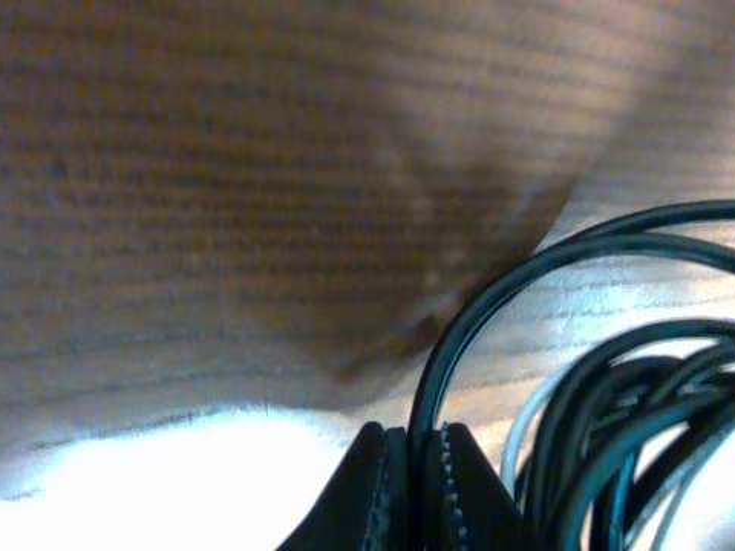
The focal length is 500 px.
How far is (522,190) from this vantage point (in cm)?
9.8

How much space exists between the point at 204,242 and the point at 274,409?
0.04 m

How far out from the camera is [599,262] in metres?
0.12

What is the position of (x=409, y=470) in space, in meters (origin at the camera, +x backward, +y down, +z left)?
(-0.086, 0.034, -0.007)

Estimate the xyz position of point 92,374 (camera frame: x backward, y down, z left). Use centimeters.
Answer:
(-7.9, 1.5, 4.1)

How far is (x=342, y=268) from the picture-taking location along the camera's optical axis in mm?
88

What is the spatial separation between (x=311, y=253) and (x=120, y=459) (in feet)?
0.15

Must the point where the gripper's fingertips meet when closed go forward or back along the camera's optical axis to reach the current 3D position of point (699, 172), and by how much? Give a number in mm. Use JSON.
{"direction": "forward", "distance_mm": 24}

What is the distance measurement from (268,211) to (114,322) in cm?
2.8

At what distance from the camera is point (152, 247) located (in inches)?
2.92

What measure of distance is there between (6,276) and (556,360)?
114 millimetres

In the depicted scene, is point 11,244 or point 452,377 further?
point 452,377

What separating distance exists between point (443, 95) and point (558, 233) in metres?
0.04

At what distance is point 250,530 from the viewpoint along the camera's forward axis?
0.11 metres

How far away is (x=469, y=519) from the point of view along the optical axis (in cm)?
6.0

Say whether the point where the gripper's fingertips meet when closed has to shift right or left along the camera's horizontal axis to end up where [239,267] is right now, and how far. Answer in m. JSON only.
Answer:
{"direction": "left", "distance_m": 0.029}

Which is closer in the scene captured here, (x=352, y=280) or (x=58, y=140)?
(x=58, y=140)

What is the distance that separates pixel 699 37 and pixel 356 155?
0.08 m

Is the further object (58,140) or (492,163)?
(492,163)

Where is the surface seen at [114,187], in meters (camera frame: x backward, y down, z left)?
(-0.069, -0.012, 0.033)

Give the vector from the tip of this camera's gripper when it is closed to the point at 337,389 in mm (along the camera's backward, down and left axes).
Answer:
(-5, -11, 14)

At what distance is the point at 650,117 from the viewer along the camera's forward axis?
10.4cm

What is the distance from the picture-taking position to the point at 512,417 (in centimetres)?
12.8

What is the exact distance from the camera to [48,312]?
72mm

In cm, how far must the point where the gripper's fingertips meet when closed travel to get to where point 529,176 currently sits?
5.9
